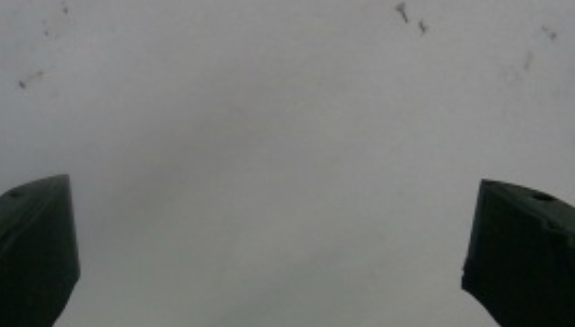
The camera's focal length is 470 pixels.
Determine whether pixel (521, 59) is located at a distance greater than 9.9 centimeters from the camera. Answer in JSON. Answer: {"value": true}
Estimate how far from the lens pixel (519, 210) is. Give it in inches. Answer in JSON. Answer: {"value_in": 3.4}
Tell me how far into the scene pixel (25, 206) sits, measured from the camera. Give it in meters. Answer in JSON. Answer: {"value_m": 0.076}
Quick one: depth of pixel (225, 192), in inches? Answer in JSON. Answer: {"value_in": 7.4}
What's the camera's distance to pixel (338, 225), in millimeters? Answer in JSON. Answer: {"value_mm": 200}
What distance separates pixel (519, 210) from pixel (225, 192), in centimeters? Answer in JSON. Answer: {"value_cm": 11.9}
